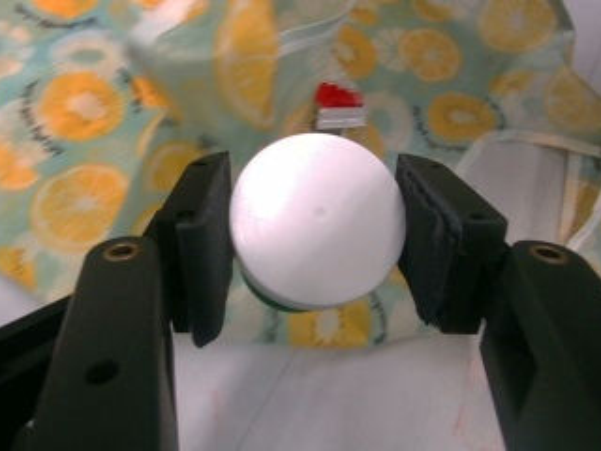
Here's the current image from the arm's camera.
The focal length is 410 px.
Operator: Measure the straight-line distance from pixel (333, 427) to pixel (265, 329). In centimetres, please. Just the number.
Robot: 6.7
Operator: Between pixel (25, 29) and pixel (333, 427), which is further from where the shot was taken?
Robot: pixel (25, 29)
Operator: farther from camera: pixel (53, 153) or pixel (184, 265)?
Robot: pixel (53, 153)
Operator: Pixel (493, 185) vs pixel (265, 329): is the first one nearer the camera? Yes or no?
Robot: no
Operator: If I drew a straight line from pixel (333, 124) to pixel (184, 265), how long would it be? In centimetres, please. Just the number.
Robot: 17.7
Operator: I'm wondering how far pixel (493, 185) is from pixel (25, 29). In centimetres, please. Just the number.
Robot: 31.3
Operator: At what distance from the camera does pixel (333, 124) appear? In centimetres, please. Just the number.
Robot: 23.3
